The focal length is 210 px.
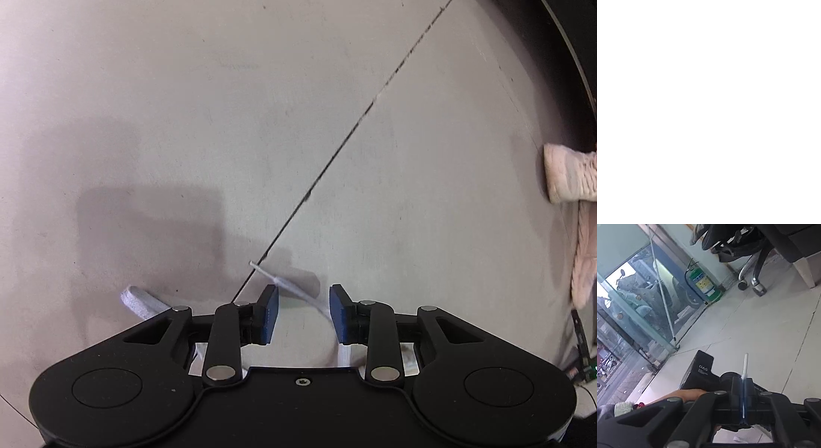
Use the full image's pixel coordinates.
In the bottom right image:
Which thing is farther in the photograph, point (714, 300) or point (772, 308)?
point (714, 300)

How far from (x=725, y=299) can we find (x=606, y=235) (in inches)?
44.62

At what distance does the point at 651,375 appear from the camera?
156.8 cm

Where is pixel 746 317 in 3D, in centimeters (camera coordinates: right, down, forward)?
(16.9, -8.5, 96.0)

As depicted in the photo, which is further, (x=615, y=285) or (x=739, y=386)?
(x=615, y=285)

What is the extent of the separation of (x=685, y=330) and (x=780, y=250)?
1.25m

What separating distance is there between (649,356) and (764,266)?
1.11 m

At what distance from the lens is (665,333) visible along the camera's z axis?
5.234 ft

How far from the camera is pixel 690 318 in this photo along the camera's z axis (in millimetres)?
1991

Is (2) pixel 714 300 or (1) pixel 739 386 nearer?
(1) pixel 739 386

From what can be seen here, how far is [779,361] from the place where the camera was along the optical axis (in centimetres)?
52.0

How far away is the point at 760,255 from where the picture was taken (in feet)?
3.43

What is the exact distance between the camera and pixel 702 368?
1.060 ft

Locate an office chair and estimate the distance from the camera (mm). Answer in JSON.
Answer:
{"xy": [737, 244], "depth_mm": 986}

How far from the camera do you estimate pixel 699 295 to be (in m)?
1.88

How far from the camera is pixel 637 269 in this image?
1690 millimetres

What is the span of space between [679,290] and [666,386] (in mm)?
1133

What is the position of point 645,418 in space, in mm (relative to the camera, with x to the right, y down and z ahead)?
(-26, 32, 76)
